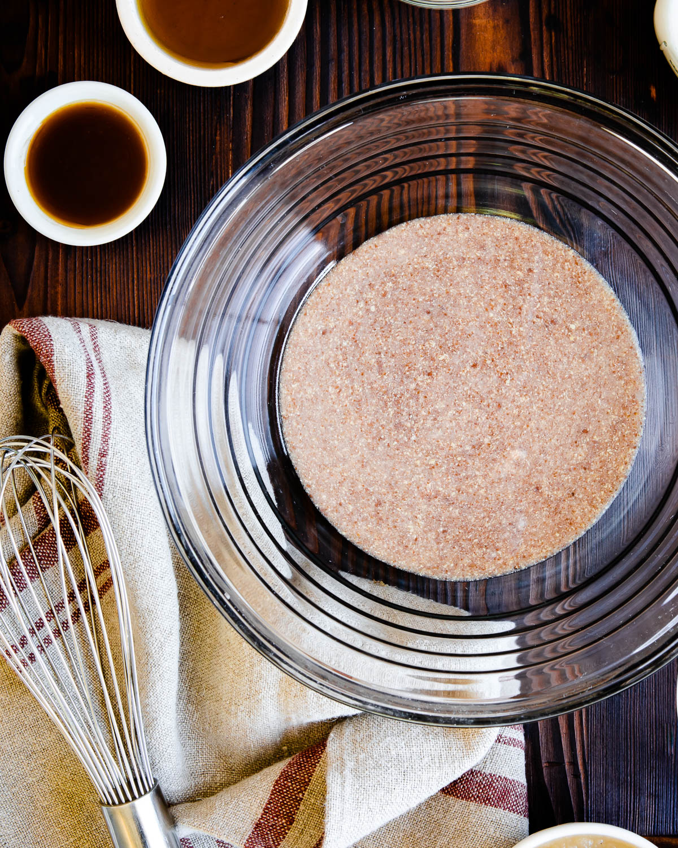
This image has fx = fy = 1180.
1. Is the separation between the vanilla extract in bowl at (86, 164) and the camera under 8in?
No
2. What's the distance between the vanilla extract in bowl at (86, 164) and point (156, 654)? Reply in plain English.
Looks like 8.1in.
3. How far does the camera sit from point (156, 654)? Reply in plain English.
About 18.6in from the camera.
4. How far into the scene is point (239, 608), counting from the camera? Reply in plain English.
Around 18.0in.
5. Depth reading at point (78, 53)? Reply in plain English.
Estimated at 19.5in.
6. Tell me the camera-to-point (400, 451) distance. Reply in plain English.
Maybe 19.4in.
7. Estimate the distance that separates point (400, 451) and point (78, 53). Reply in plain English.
It's about 8.5in.
